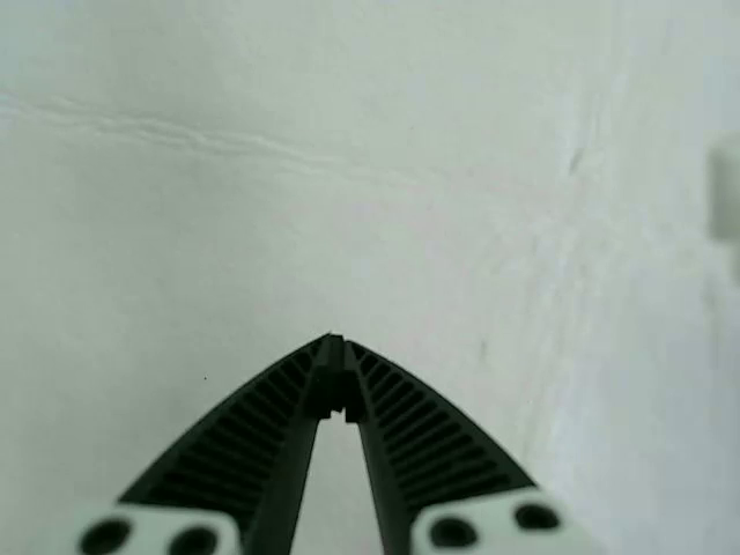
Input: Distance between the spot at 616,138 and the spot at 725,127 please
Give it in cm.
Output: 4.1 centimetres
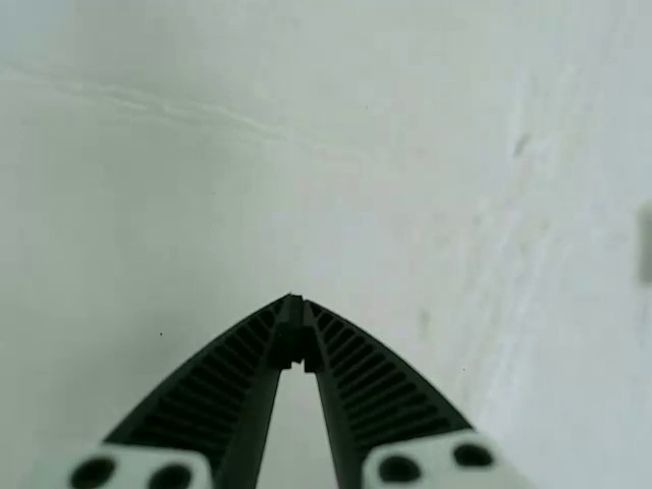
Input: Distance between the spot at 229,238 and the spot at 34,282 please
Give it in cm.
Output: 11.7 centimetres
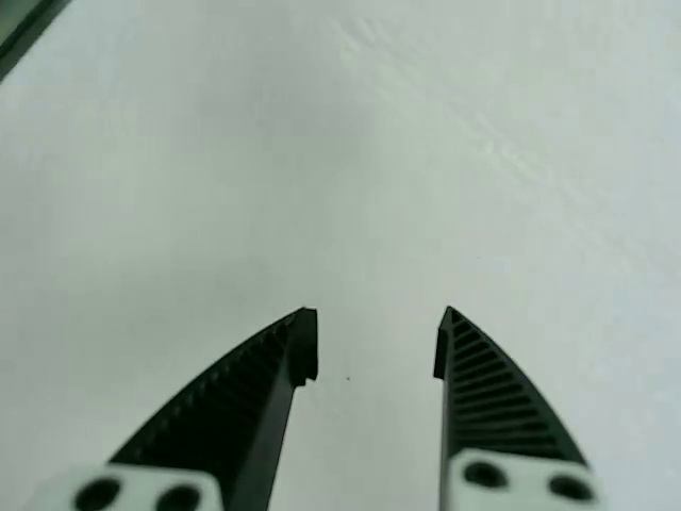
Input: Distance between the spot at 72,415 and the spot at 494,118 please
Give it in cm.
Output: 23.6 centimetres
